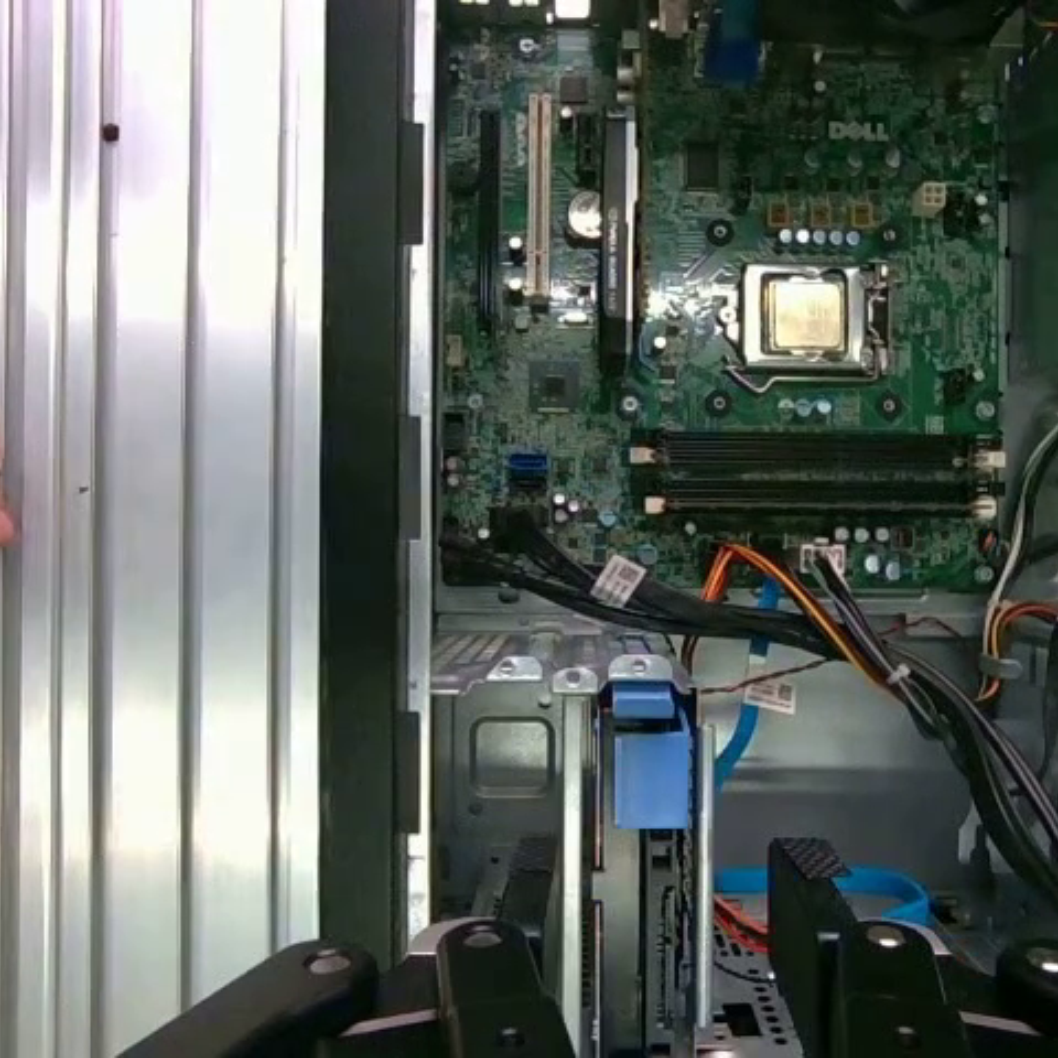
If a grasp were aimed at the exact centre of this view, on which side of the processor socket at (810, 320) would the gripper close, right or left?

left

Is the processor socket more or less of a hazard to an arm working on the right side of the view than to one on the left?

more

